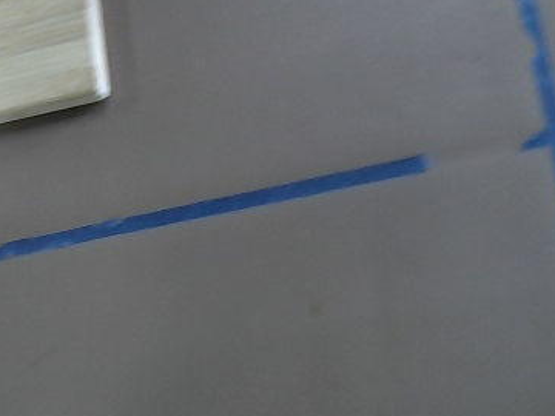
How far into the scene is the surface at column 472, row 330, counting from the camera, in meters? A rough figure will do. Its depth is about 0.40 meters.
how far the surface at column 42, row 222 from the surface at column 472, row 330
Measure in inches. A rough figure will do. About 11 inches, straight-line.
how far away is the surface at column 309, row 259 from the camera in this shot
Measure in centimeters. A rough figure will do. 42 centimeters from the camera.
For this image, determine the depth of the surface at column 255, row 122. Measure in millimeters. Around 432 millimeters.
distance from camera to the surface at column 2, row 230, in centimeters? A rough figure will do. I'd say 45 centimeters.
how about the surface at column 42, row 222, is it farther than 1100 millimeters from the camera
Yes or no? No.
